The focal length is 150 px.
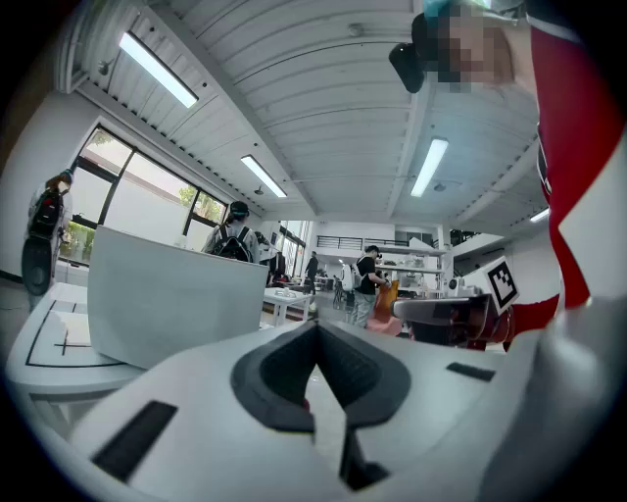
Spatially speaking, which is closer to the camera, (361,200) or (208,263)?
(208,263)

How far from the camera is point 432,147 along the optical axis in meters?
1.211

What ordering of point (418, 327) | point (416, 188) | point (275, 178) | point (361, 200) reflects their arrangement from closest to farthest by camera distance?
point (418, 327), point (416, 188), point (275, 178), point (361, 200)

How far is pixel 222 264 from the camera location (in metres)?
0.220

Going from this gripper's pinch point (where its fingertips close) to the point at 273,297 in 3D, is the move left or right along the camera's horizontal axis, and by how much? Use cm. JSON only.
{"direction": "left", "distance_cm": 42.6}

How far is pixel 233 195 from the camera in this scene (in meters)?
3.508

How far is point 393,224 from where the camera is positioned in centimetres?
360.9

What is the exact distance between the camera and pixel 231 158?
2.360 metres

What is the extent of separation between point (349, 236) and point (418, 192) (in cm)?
324.2

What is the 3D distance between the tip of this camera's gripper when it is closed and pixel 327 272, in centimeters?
551.0

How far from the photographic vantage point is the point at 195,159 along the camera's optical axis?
7.499 ft

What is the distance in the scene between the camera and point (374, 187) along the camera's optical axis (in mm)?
2841

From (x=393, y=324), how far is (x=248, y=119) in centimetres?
343.1

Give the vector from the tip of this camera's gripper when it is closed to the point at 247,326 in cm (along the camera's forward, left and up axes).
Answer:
(13.3, 13.2, -8.9)

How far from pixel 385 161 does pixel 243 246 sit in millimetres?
2430

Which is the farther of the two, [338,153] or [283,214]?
[283,214]

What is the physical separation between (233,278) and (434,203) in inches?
162.58

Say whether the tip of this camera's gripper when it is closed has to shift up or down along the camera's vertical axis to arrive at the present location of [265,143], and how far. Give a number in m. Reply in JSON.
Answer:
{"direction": "up", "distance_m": 1.560}

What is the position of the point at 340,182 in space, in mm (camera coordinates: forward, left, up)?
(2858, -537, 1363)

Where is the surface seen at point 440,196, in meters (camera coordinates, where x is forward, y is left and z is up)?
(2.567, -2.766, 1.157)

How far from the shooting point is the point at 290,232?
4.747m

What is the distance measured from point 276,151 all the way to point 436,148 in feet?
7.237

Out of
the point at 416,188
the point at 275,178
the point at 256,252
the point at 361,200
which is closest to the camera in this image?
the point at 256,252

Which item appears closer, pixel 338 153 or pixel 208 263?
pixel 208 263

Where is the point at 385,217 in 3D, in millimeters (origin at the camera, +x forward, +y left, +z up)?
(3681, -1902, 857)

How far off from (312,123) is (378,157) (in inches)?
45.54

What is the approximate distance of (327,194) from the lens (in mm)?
3378
